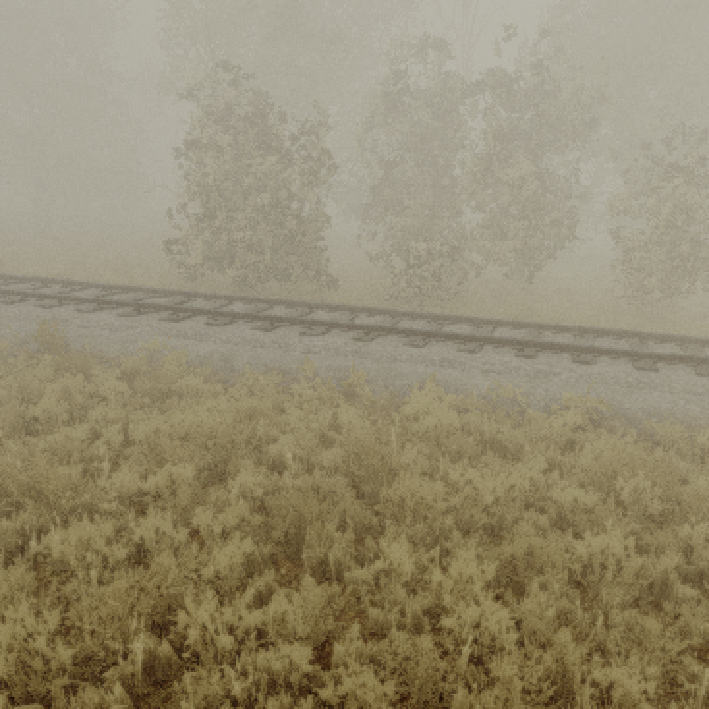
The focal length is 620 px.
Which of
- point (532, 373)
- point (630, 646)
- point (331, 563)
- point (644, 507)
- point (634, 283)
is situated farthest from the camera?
point (634, 283)

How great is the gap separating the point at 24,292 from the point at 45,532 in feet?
31.4

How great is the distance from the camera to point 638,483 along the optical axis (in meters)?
6.32

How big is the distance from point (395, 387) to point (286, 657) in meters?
5.69

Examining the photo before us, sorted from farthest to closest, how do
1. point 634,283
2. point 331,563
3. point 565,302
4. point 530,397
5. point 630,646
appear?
point 565,302 > point 634,283 > point 530,397 > point 331,563 > point 630,646

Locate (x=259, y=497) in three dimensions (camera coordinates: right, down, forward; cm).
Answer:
(-96, 153, 664)

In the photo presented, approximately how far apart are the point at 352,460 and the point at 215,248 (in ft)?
37.8

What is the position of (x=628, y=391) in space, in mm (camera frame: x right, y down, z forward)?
(4270, 575, 9107)

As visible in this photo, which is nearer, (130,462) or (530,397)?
(130,462)

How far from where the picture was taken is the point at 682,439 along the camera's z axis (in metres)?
7.53

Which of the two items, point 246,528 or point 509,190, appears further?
point 509,190

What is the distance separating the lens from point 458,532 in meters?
5.84

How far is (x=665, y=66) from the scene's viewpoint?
19853 millimetres

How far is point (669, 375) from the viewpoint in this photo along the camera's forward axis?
940 centimetres

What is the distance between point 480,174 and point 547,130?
222cm

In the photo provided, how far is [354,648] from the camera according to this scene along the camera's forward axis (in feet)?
14.2

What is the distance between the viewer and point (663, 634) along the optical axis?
4.35 meters

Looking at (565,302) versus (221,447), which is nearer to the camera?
(221,447)
